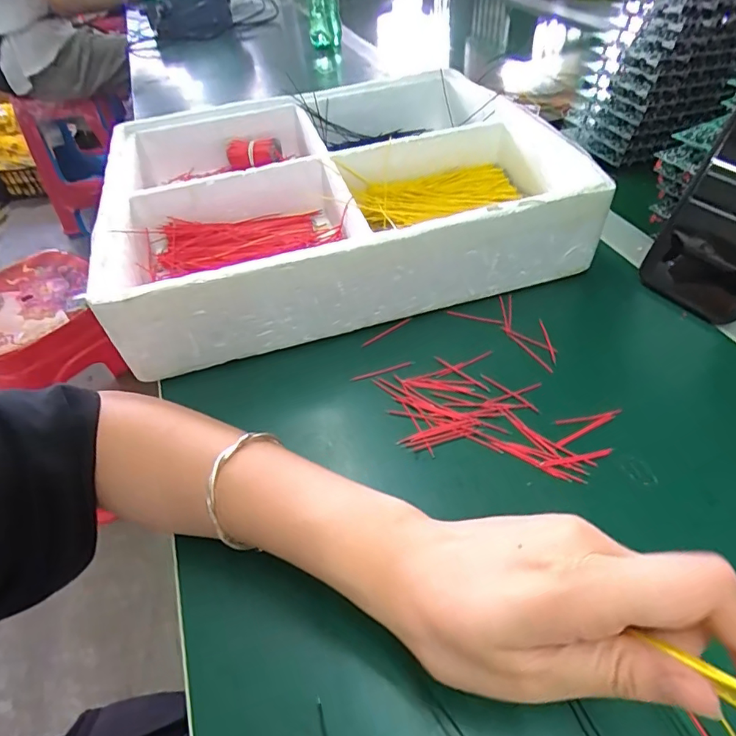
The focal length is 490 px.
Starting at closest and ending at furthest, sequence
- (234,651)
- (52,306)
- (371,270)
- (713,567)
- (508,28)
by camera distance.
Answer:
1. (713,567)
2. (234,651)
3. (371,270)
4. (52,306)
5. (508,28)

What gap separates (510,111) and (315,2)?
0.578 metres

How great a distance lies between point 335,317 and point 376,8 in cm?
175.3

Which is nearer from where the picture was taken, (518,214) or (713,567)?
(713,567)

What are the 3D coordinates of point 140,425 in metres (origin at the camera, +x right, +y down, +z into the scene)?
(-0.123, 0.031, 0.265)

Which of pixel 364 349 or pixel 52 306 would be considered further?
pixel 52 306

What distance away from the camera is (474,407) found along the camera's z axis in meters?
0.325

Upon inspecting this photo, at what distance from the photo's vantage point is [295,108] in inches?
20.66

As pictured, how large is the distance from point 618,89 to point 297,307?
45.2cm

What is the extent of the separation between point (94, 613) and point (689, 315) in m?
1.156

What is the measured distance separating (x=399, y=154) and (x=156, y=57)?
3.017 feet

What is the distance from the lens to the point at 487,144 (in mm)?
463

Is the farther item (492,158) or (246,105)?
(246,105)

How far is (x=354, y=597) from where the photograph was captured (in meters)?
0.206

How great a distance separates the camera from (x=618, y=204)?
22.67 inches

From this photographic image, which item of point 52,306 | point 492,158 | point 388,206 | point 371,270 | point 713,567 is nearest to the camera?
point 713,567

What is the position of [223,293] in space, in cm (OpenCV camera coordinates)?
(-9.6, -4.9, 32.7)

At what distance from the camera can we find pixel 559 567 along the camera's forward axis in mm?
157

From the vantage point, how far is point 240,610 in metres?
0.247

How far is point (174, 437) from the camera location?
0.263m

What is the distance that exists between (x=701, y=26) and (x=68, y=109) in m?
2.209

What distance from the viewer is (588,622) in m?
0.150

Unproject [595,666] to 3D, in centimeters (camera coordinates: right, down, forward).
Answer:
(7.0, 9.2, 15.2)
